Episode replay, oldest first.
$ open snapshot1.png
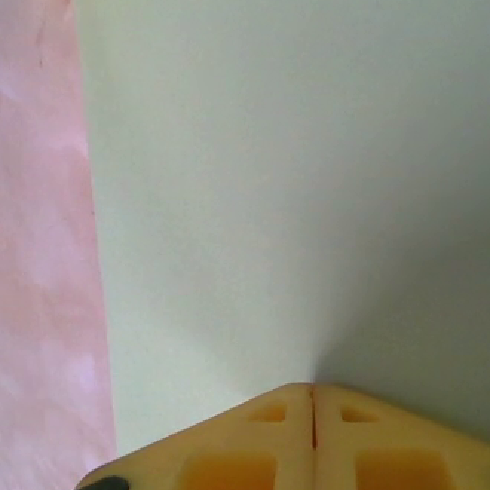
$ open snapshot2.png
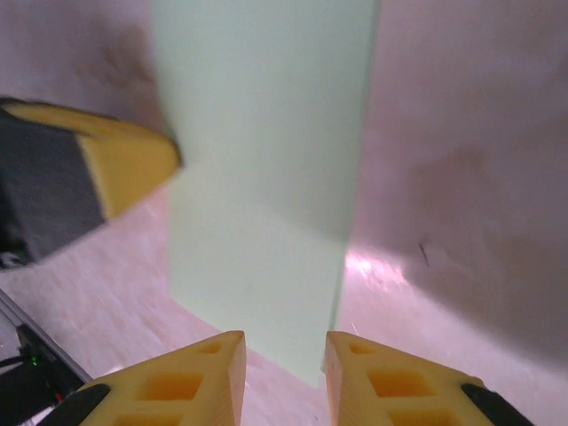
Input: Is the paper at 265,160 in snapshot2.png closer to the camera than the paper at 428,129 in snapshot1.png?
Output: no
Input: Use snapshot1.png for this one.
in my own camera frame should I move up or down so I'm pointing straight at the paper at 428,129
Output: up
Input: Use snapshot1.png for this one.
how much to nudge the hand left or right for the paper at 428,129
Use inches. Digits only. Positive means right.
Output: 0.6
